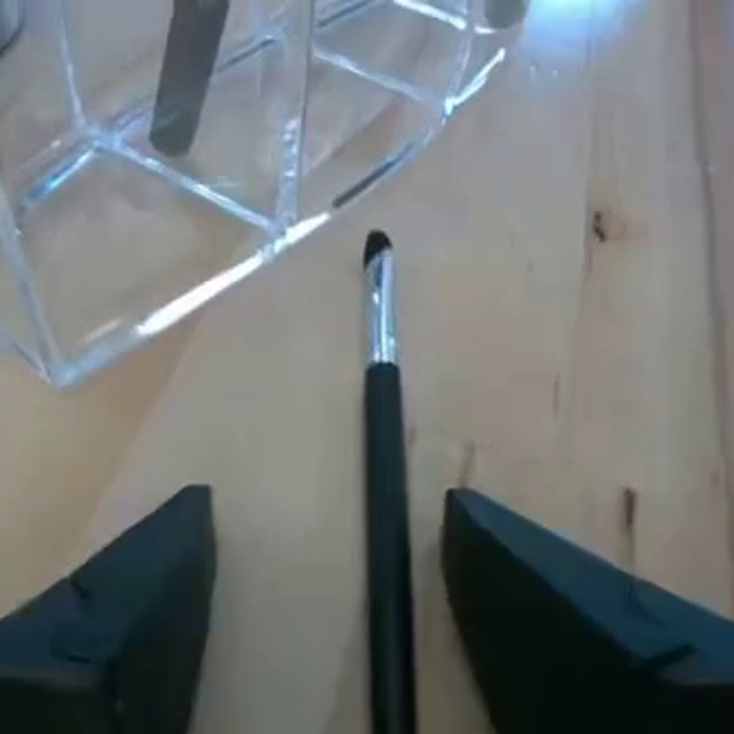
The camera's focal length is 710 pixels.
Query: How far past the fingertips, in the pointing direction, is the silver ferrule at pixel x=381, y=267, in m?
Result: About 0.043 m.
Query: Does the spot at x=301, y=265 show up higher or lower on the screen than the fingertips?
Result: Higher.
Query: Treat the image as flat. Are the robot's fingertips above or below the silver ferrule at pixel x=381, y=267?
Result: Below.
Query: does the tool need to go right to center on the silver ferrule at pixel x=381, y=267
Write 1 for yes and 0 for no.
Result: 1
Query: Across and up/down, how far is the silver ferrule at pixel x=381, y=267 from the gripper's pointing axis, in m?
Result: 0.012 m to the right, then 0.033 m up.
